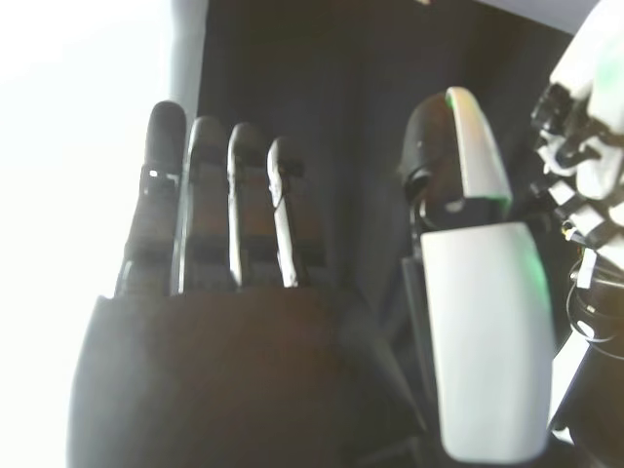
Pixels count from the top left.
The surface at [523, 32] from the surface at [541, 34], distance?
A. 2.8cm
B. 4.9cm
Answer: A
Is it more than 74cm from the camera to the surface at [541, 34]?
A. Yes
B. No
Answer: B
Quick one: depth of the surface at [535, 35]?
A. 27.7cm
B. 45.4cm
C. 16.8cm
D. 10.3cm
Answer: B
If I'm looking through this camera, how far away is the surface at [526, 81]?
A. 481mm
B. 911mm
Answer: A
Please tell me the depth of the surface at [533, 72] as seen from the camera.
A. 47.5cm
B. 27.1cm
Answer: A
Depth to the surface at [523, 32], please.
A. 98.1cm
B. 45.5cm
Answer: B
